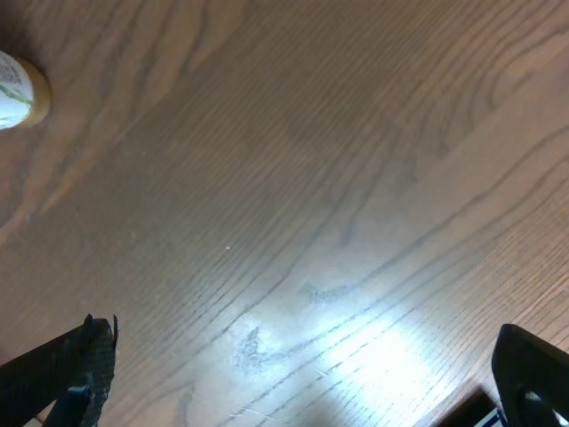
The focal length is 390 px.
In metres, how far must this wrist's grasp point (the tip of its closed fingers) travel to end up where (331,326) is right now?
0.25

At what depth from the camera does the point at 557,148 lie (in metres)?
0.32

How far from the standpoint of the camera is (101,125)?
0.926 ft

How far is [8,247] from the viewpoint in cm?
29.5

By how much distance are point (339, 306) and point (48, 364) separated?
27.5 cm

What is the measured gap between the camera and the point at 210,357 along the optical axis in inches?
12.95

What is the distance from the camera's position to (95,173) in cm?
28.9

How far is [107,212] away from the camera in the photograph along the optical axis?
0.30 m

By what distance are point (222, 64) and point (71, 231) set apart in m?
0.17

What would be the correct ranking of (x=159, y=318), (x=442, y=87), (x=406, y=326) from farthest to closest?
1. (x=406, y=326)
2. (x=159, y=318)
3. (x=442, y=87)

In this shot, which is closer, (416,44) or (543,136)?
(416,44)

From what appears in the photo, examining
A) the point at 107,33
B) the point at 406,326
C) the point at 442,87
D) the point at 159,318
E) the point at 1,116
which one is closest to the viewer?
the point at 1,116

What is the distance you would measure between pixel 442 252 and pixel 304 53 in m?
0.20

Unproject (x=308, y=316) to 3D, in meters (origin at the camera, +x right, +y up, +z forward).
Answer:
(0.021, -0.087, 0.328)

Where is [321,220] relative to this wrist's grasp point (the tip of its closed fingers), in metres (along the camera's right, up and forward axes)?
(0.026, 0.029, 0.217)

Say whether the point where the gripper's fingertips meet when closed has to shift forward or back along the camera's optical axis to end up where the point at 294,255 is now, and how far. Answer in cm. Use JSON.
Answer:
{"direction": "forward", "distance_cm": 22.1}

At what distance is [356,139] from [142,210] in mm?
173

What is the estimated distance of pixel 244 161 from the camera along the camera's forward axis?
0.30 metres

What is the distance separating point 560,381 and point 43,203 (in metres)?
0.32

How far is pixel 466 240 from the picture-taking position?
12.84 inches

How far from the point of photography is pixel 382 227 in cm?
31.7

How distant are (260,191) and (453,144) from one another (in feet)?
0.53

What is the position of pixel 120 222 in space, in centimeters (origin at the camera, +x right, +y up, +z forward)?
(-12.5, -0.7, 29.8)

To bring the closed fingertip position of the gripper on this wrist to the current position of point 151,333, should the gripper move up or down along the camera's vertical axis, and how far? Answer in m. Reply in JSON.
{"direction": "down", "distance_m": 0.064}

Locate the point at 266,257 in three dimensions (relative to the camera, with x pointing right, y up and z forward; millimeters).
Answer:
(-15, -36, 314)

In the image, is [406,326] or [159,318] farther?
[406,326]
